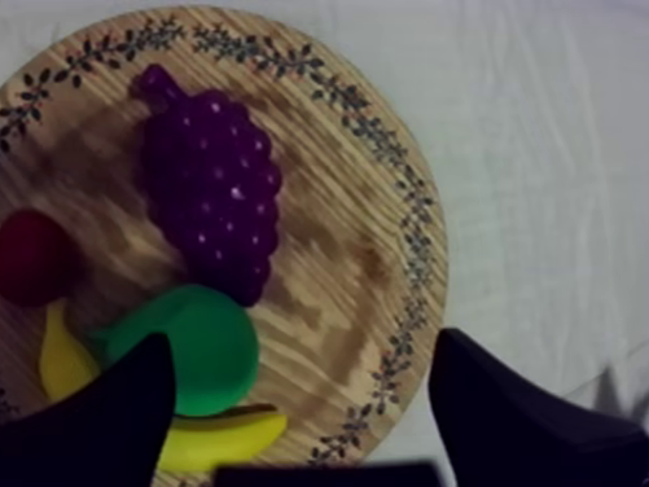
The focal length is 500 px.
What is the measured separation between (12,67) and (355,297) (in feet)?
0.856

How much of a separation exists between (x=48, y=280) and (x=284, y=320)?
14.2 centimetres

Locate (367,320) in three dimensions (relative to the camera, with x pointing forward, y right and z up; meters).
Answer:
(0.320, 0.028, -0.049)

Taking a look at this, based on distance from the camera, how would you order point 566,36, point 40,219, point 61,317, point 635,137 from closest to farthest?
point 40,219, point 61,317, point 566,36, point 635,137

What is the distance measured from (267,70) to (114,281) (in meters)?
0.155

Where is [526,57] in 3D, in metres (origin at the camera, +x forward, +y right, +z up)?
(0.372, 0.169, 0.153)

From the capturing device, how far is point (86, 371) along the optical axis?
243mm

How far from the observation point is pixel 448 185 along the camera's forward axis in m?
0.344

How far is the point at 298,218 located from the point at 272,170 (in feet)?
0.191

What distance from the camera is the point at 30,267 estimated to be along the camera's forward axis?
0.220m

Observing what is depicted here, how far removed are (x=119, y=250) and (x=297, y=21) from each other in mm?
184

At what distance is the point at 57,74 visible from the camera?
249mm

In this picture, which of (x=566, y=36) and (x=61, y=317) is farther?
(x=566, y=36)

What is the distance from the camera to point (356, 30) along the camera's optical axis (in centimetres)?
32.0

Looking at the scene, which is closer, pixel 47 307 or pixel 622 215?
pixel 47 307

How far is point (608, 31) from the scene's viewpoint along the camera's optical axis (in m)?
0.414

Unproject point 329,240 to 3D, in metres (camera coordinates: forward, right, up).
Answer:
(0.313, 0.003, 0.002)

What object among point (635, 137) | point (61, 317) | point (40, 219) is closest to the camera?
point (40, 219)

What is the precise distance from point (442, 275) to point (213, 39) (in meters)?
0.211

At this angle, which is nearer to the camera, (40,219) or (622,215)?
(40,219)

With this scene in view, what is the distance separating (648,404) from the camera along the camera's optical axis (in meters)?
0.444

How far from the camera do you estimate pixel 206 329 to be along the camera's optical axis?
234 mm

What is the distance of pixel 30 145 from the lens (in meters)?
0.247
